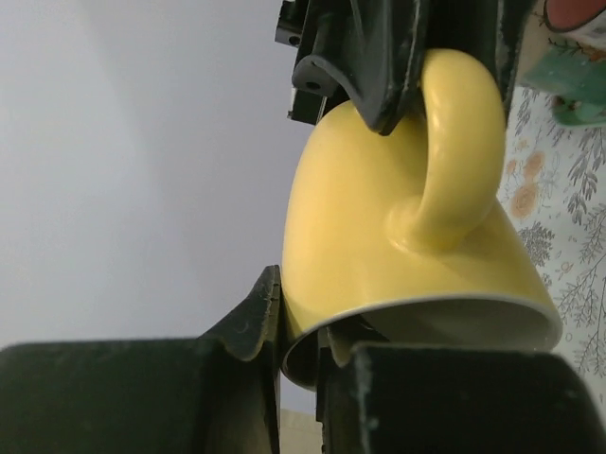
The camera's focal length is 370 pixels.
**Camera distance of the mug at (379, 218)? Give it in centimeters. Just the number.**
9.7

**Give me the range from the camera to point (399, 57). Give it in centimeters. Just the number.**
6.9

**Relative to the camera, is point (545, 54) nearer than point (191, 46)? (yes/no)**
yes

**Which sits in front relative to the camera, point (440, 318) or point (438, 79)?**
point (438, 79)

